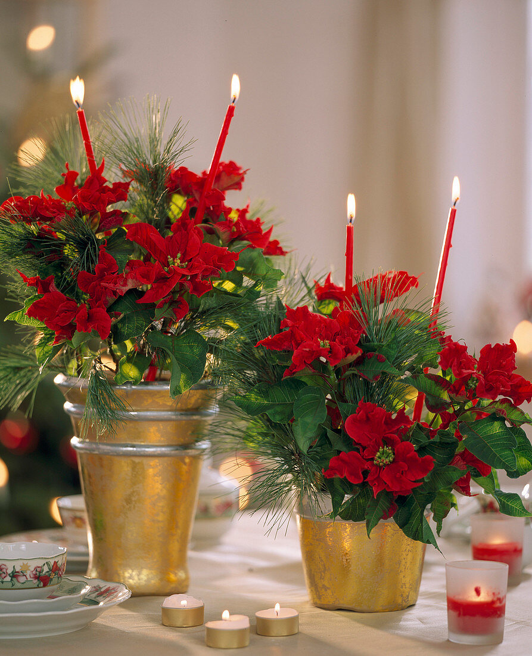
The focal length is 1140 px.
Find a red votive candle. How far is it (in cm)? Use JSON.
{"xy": [475, 602], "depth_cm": 94.2}
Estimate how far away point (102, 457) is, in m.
1.061
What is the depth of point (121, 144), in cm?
115.4
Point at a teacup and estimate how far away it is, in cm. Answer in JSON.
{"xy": [74, 516], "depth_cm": 123.9}
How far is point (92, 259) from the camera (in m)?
1.020
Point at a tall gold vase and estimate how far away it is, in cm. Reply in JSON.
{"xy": [143, 483], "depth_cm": 106.0}
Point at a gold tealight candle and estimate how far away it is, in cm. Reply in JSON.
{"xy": [228, 631], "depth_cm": 92.1}
